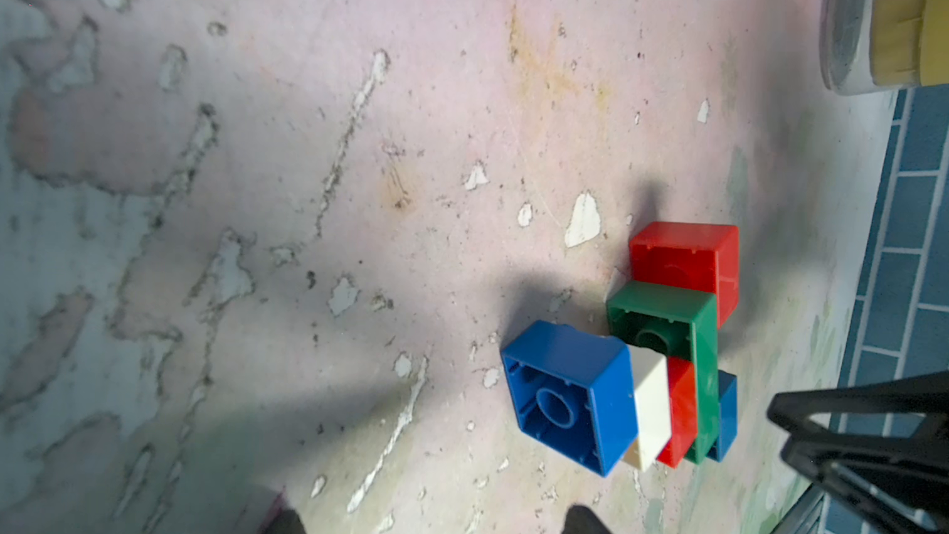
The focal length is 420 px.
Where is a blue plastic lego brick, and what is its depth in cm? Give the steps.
Position in the image: (569, 374)
Opposite edges: (503, 349), (637, 422)
Apparent span = √((637 - 503)² + (422 - 349)²) = 153 px
Physical span ≈ 4.5 cm
Depth = focal length · physical span / apparent span = 420 · 4.5 / 153 = 12.4 cm
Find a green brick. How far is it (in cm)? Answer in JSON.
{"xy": [665, 319], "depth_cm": 14.1}
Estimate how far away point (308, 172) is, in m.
0.086
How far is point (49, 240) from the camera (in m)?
0.064
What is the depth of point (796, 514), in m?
0.479
